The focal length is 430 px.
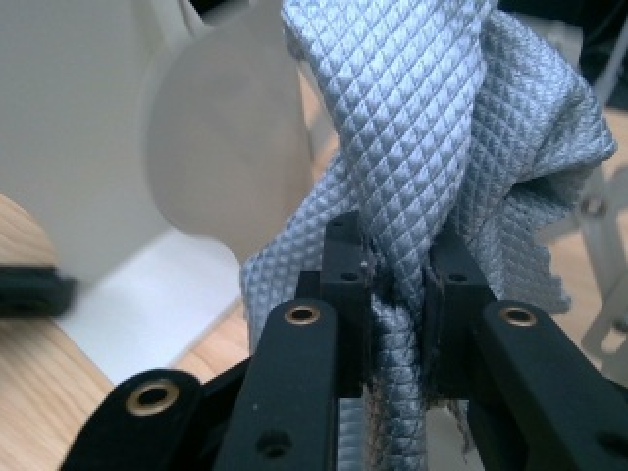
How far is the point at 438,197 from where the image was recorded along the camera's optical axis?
0.084 meters

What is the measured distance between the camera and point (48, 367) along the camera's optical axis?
0.816 feet

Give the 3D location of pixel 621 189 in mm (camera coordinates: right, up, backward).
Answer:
(114, 17, -148)

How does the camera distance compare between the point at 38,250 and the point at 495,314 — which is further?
the point at 38,250

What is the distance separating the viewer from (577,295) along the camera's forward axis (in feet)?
0.763

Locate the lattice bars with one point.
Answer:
(621, 226)

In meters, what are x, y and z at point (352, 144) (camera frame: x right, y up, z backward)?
(0.008, 0.018, -0.084)

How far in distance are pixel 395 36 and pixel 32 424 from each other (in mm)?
254

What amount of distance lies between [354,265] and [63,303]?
0.814 feet

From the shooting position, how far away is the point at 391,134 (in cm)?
8.3

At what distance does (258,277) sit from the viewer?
0.110 metres

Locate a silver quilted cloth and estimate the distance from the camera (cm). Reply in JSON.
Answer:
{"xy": [415, 118], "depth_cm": 8.3}

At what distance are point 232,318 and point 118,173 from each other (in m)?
0.112

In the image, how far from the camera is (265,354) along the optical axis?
0.208 ft

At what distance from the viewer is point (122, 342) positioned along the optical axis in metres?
0.254

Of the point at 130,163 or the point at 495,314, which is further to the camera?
the point at 130,163

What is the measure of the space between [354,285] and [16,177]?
0.226m

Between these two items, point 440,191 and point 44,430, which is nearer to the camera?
point 440,191

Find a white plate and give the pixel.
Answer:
[218,148]

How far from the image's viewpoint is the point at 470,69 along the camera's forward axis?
3.31 inches
